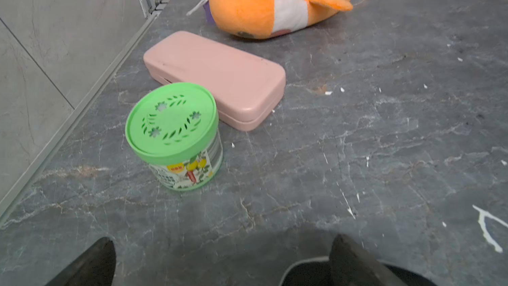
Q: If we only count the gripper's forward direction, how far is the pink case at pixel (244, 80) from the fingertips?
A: In the gripper's forward direction, the gap from the tips to the pink case at pixel (244, 80) measures 15.2 cm.
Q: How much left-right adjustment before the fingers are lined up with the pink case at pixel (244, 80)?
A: The TCP must translate sideways to align with the pink case at pixel (244, 80), by 2.2 cm to the right.
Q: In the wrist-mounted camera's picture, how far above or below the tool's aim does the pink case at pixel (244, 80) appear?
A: The gripper's vertical error to the pink case at pixel (244, 80), expressed in its own frame, is 2.5 cm up.
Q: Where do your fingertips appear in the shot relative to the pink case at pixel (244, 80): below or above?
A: In the shot, the fingertips are below the pink case at pixel (244, 80).
